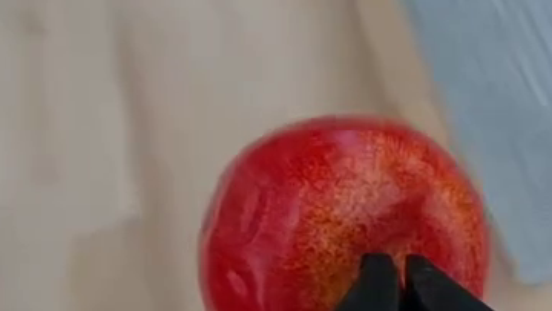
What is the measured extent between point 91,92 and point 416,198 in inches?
9.41

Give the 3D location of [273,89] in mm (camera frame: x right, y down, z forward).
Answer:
(0, -34, 267)

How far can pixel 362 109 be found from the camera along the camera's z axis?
24.6cm

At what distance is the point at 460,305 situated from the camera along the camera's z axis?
7.4 cm

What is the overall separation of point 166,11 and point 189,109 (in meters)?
0.067

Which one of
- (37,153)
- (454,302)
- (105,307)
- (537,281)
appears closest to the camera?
(454,302)

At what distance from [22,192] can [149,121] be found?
0.271 ft

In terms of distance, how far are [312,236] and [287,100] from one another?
0.157 metres

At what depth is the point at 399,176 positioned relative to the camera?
115 mm

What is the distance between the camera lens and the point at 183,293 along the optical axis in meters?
0.247

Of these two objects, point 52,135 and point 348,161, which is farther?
point 52,135

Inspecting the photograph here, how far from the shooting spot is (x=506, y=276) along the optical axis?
0.650 feet

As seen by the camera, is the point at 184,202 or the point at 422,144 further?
the point at 184,202

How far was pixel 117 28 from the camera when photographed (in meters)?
0.315

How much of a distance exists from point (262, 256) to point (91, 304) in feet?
0.590

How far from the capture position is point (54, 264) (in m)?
0.277

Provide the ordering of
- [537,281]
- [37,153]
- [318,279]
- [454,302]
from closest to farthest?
[454,302]
[318,279]
[537,281]
[37,153]

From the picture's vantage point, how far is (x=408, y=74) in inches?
9.58

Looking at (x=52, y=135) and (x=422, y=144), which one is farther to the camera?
(x=52, y=135)

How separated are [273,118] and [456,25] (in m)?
0.103

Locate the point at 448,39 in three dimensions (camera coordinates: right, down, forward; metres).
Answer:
(0.086, -0.058, 0.242)

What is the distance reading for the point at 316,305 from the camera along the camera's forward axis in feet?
0.357

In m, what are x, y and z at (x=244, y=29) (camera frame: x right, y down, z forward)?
(-0.015, -0.069, 0.285)
